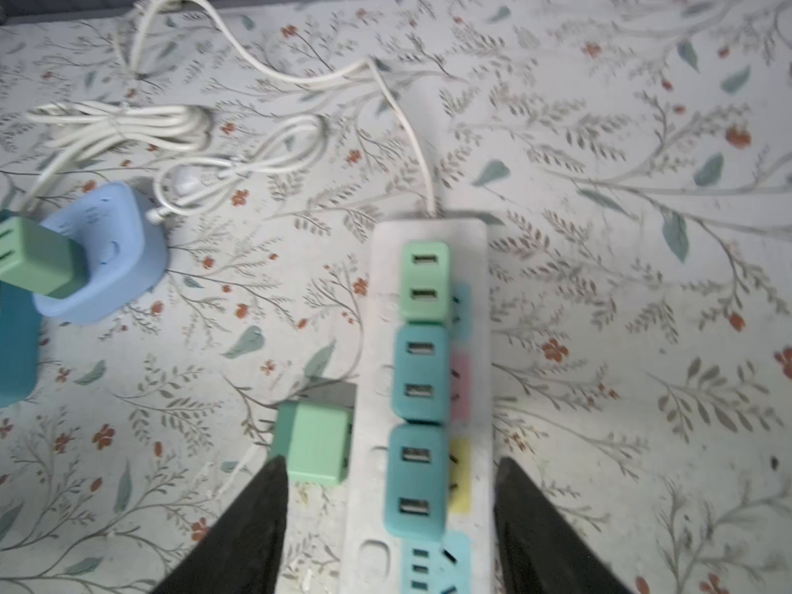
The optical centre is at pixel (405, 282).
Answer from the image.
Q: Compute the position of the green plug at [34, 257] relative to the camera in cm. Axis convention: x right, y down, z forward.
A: (-24.0, -1.4, 23.0)
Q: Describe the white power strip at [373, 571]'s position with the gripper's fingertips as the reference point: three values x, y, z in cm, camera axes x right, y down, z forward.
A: (-0.8, 8.9, 8.0)
